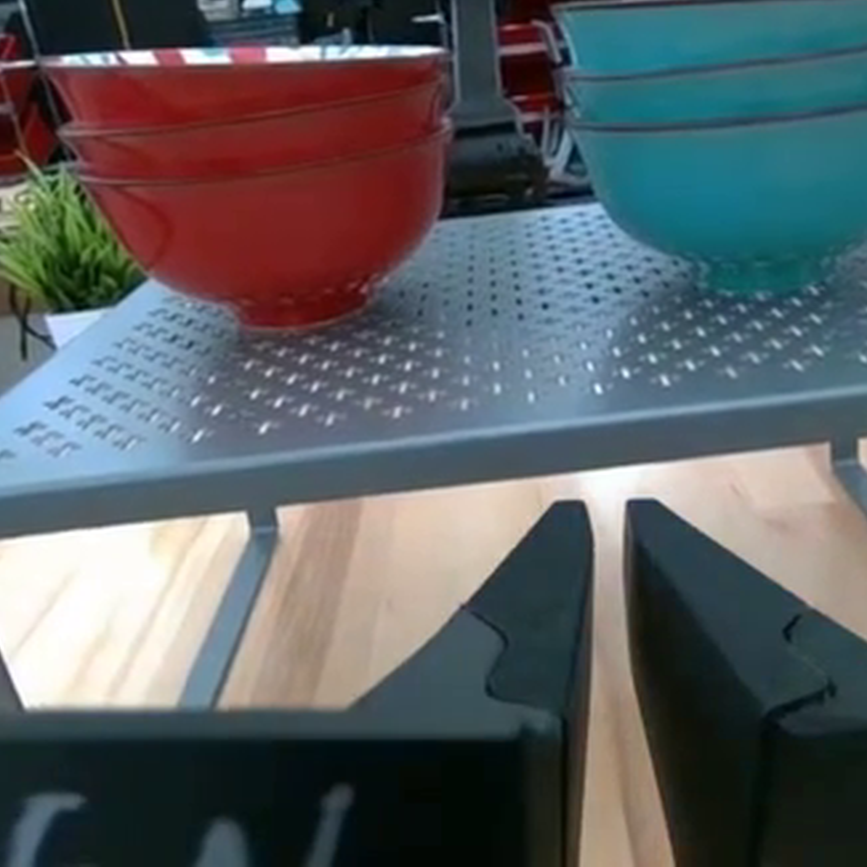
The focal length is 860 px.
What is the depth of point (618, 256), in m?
0.317
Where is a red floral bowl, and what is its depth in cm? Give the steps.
Position in the image: (293, 136)
Endpoints: (81, 159), (440, 115)
Size in pixels = √((440 − 81)² + (159 − 115)²) = 362 px
True size ≈ 10.0 cm
Distance = focal length × true size / size in pixels = 860 × 10.0 / 362 = 23.8 cm
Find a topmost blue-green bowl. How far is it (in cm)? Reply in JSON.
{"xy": [652, 33], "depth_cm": 21.1}
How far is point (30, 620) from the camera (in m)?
0.403
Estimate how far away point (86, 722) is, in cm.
3.5
